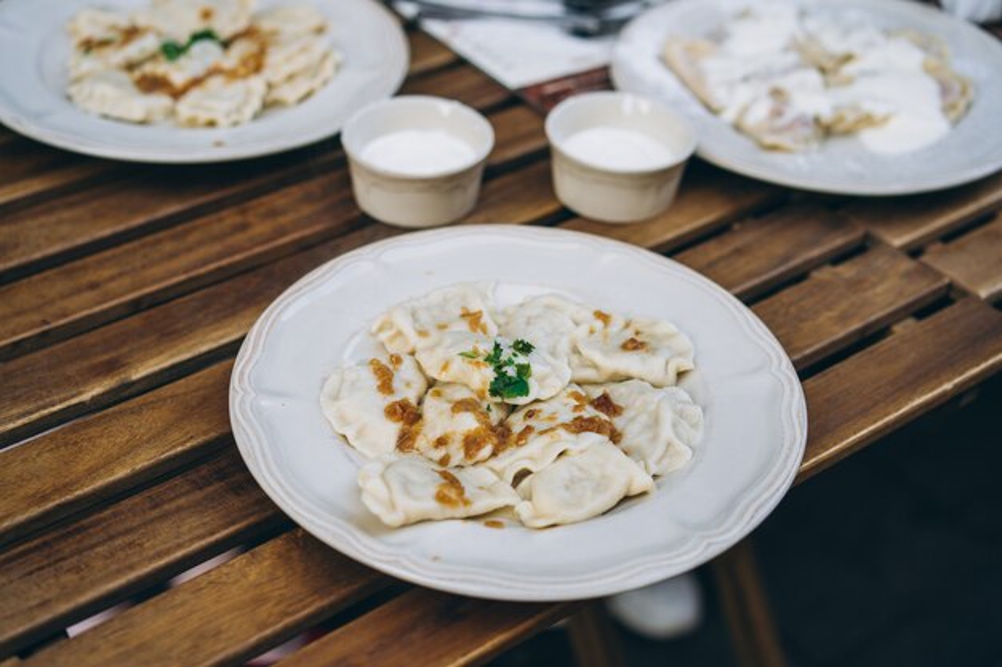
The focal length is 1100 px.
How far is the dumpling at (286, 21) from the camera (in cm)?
75.9
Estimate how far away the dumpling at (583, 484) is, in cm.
45.6
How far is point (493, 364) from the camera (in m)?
0.501
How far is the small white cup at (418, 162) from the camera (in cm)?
62.3
